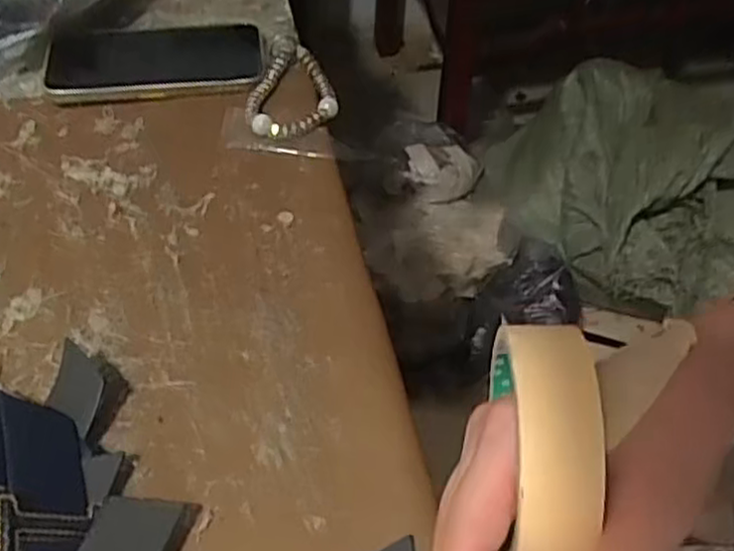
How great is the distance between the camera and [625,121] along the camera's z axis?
1235 millimetres

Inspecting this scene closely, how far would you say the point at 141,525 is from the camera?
0.286m

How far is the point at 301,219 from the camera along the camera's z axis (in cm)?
43.9

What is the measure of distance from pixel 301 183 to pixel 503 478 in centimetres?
26.9

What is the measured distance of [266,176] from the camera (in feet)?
1.538

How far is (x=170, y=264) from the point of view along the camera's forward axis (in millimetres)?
417

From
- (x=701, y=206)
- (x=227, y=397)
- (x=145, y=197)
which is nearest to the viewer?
(x=227, y=397)

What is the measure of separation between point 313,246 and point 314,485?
149 millimetres

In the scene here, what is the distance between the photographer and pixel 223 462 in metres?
0.330

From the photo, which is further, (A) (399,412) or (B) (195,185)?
(B) (195,185)

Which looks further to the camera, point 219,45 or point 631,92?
point 631,92

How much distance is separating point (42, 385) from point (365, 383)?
164 mm

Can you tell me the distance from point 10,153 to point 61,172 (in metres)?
0.047

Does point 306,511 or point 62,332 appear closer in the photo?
point 306,511

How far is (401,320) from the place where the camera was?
3.860 feet

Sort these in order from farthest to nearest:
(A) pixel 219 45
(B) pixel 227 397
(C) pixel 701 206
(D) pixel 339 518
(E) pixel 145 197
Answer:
(C) pixel 701 206
(A) pixel 219 45
(E) pixel 145 197
(B) pixel 227 397
(D) pixel 339 518

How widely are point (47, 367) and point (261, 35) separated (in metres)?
0.336

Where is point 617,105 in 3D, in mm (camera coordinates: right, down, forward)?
(400, -271, 1255)

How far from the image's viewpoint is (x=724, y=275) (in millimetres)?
1253

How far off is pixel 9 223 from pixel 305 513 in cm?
26.7

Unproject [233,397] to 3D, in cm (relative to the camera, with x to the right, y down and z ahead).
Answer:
(-6.6, 6.0, 35.3)

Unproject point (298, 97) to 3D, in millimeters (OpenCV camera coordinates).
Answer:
(-50, -126, 532)

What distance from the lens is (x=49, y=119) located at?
1.663 ft
